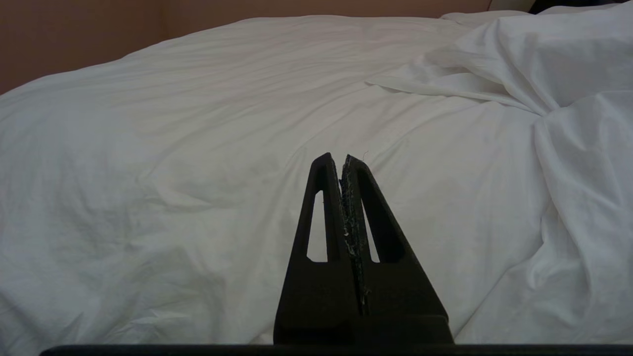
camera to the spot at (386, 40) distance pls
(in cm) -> 106.9 centimeters
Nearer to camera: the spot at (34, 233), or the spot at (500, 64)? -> the spot at (34, 233)
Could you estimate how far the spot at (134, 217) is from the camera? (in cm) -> 38.2 centimeters
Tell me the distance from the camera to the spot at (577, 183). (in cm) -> 35.2 centimeters
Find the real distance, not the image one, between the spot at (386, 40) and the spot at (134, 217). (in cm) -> 96.7 centimeters
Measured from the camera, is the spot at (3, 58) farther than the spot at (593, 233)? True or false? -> true
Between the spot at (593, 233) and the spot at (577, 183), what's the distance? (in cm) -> 5.8 centimeters
